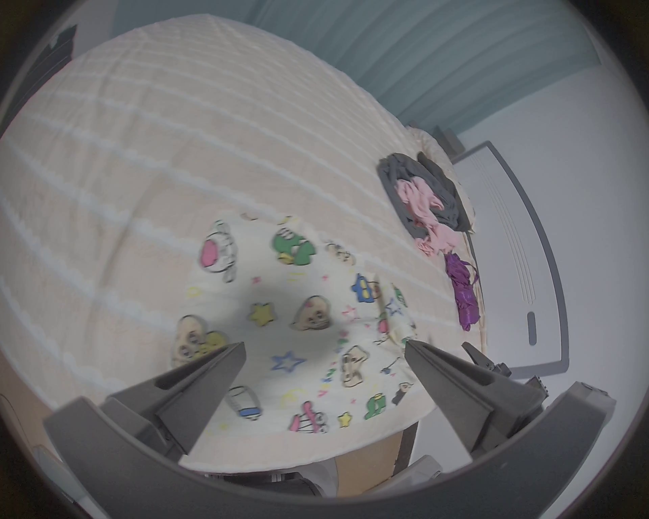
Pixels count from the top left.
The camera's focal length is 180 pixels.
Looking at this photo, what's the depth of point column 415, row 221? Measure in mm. It's about 419 mm away.
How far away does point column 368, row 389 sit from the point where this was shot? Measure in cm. It's about 18 cm away.
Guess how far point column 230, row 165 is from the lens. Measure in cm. Estimated at 20 cm.
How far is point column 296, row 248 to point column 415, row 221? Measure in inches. My estimate is 14 in.
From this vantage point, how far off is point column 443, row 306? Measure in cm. Around 44 cm.
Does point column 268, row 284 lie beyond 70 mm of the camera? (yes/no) yes
